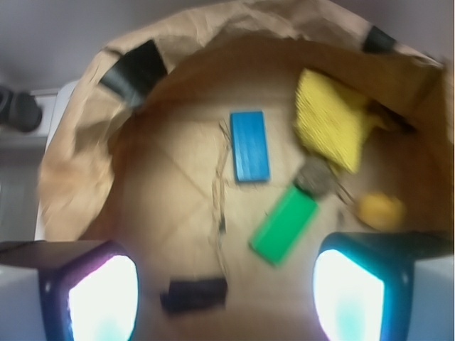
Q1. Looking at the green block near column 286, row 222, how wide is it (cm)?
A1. 2.8 cm.

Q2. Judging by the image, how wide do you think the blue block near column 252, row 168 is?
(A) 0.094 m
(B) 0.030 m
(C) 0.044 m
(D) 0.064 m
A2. B

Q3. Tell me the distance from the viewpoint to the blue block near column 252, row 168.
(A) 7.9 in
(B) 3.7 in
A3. A

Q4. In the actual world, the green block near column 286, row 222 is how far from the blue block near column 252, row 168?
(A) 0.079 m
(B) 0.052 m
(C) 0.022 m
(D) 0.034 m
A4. B

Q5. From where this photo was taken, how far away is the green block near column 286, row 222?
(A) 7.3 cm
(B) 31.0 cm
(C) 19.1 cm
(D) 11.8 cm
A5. C

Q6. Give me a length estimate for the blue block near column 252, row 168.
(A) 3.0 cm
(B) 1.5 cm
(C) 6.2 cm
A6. C

